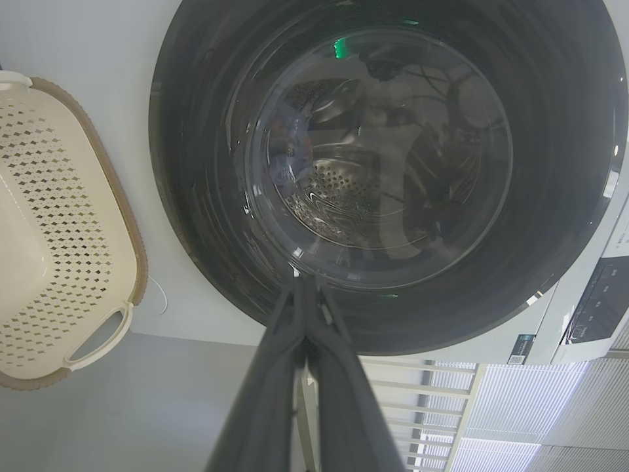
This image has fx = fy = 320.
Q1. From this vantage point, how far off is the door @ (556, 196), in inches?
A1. about 11.6 in

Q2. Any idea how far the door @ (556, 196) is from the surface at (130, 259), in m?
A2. about 0.498 m

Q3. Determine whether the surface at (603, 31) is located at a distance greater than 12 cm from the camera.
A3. yes

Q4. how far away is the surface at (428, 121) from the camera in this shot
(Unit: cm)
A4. about 31.6 cm

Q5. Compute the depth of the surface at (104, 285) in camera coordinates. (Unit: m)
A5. about 0.416 m

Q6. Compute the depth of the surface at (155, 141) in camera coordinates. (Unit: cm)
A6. about 31.8 cm

